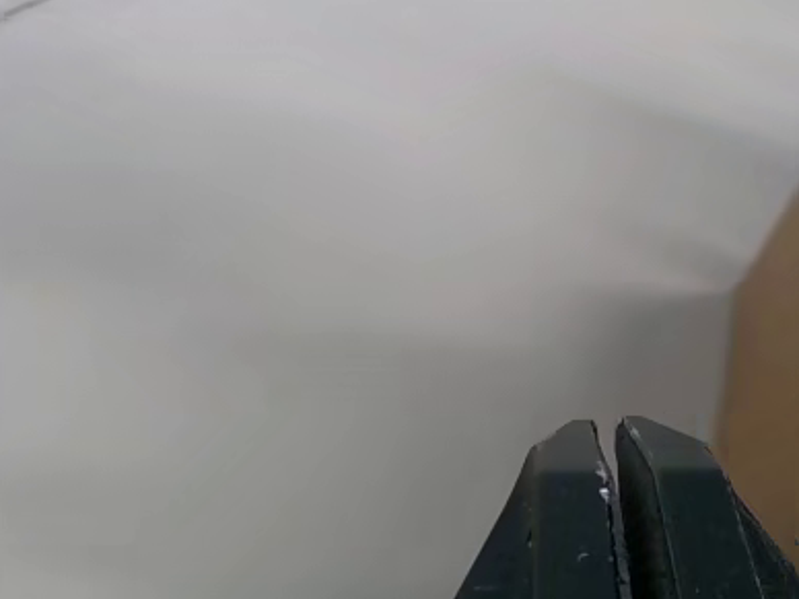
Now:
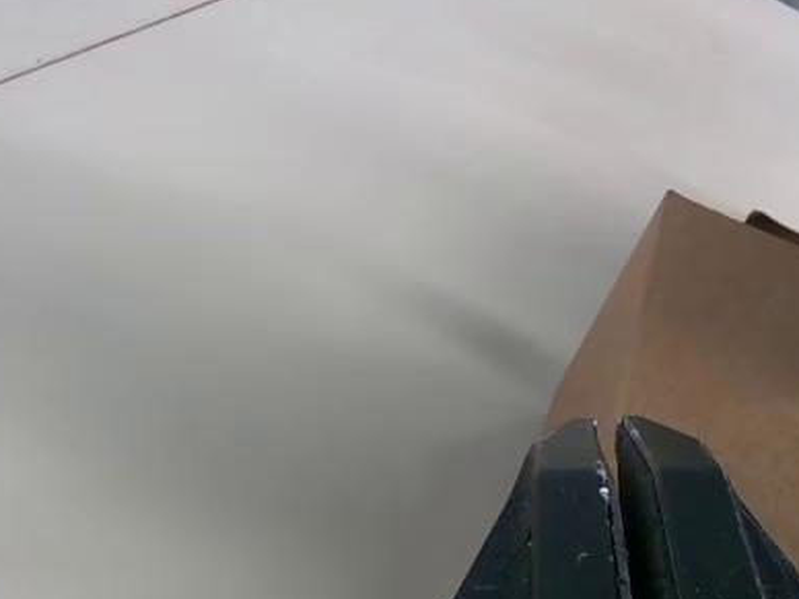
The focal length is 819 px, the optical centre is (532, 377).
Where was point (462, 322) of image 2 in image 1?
[617, 216]
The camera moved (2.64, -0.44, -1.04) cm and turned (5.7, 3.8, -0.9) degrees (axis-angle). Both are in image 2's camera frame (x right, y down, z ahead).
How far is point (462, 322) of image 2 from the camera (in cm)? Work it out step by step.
Same point in image 1: (617, 216)
Lens distortion: small
With the camera's turn undone = (617, 216) rotated by (-5.7, -3.8, 0.9) degrees = (563, 301)
Parallax in x = 563 - 462 = 101 px
Pixels from centre = 563 - 532 = 31 px
Depth = (focal length * move right - pixels from centre * move ahead) / parallax = (819 * 2.64 - 31 * (-1.04)) / 101 = (2162.16 - (-32.24)) / 101 = 2194.4 / 101 = 21.7 cm
